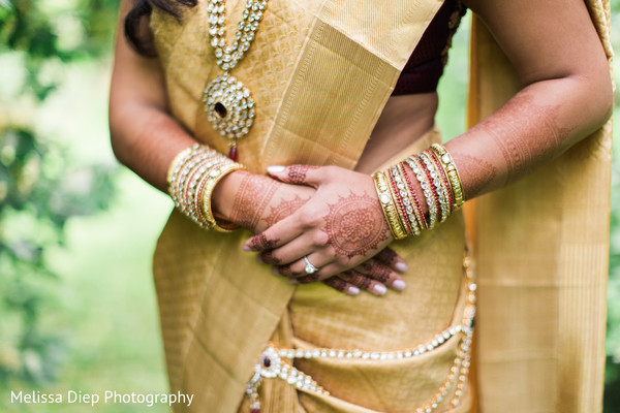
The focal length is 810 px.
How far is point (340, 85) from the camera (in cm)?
76.1
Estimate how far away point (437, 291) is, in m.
0.82
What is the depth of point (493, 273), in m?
0.94
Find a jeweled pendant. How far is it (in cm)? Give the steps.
Position in the image: (229, 106)
Edges: (218, 76), (240, 138)
Size in the image = √((240 - 218)² + (138 - 76)²) = 66 px
True size ≈ 6.4 cm
Depth = focal length · true size / size in the image = 810 · 6.4 / 66 = 78.5 cm
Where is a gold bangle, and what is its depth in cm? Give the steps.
Position in the image: (209, 192)
Edges: (211, 228), (221, 166)
Size in the image = √((221 - 211)² + (228 - 166)²) = 63 px
True size ≈ 6.0 cm
Depth = focal length · true size / size in the image = 810 · 6.0 / 63 = 77.1 cm
